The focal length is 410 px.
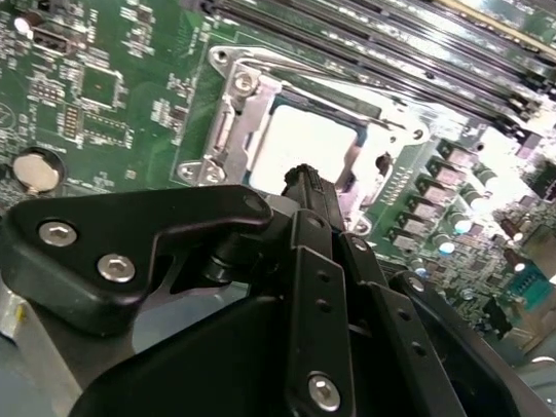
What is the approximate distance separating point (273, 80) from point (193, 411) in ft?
0.46

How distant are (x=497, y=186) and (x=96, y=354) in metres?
0.20

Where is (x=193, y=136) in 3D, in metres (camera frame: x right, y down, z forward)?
(-0.039, -0.034, 0.191)

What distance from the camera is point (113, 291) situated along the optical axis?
0.07 metres

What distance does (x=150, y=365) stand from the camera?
2.52 inches

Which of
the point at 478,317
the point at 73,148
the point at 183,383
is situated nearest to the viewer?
the point at 183,383

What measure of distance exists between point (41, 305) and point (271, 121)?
0.13 m

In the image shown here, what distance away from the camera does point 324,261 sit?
0.10m

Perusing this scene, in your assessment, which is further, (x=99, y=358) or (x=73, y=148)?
(x=73, y=148)

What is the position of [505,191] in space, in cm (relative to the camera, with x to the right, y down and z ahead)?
(11.8, -0.9, 20.9)

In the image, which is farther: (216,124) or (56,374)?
(216,124)

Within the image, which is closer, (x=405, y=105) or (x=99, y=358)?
(x=99, y=358)

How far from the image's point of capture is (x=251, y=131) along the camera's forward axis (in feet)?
0.60

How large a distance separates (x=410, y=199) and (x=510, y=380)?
4.98 inches

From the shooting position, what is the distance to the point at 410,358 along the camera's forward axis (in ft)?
0.26

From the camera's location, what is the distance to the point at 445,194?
0.665 feet

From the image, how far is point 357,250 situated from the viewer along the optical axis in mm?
123

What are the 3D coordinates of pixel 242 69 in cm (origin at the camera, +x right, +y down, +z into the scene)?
(-1.5, -5.8, 17.1)

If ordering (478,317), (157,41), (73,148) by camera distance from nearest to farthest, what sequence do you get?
(157,41) → (73,148) → (478,317)

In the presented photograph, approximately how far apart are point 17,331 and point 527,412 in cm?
10.6

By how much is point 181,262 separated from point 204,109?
10.1 cm

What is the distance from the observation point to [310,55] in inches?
6.72

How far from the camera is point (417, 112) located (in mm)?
185
